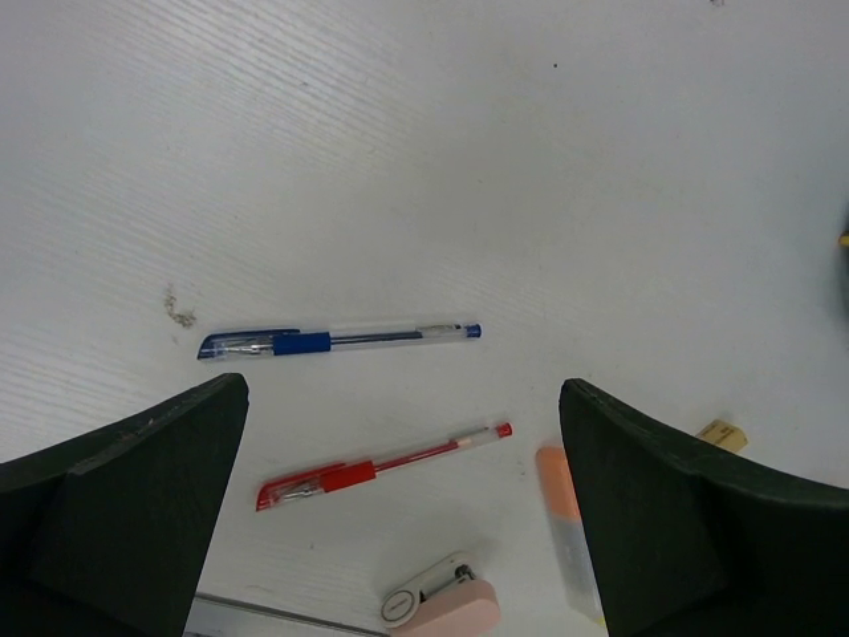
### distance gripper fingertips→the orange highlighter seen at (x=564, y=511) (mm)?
216

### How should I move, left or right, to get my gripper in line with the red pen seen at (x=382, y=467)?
left

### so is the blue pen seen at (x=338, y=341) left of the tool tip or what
yes

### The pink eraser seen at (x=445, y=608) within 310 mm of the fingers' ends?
yes

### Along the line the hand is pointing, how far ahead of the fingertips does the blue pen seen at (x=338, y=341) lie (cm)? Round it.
9

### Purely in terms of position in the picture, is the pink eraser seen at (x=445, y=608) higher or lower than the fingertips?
lower

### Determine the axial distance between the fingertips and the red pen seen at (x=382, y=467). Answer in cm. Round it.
4

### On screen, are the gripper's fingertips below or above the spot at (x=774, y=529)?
above

